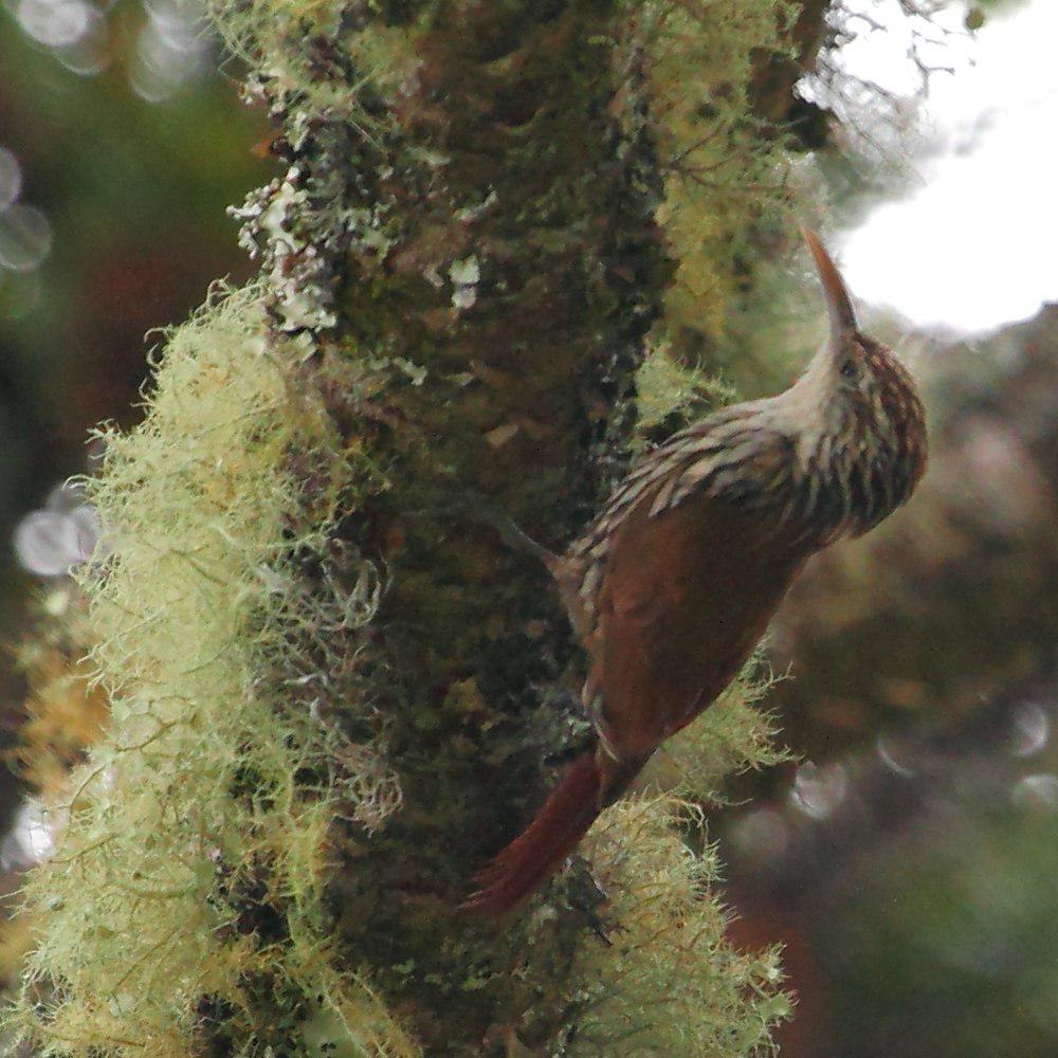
<question>How far back from the lens is the bird? Roughly is fine.</question>
<answer>From the viewpoint of this photo, the bird is 48 centimeters away.</answer>
<question>Could you tell me the width of the bird? Roughly is fine.</question>
<answer>Side to side, the width of the bird is about 5 centimeters.</answer>
